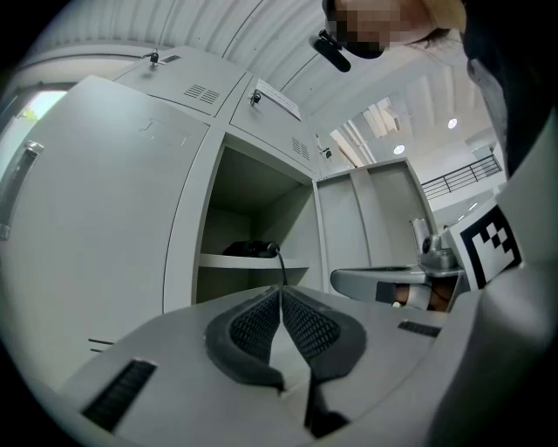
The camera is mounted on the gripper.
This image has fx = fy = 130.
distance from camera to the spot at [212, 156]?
Approximately 17.5 cm.
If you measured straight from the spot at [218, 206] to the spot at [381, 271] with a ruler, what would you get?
Approximately 58.0 cm.
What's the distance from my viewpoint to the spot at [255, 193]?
Approximately 45.7 cm.
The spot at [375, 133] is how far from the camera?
Approximately 359.2 cm.
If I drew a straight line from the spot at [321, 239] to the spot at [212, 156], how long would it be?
Approximately 26.7 cm.
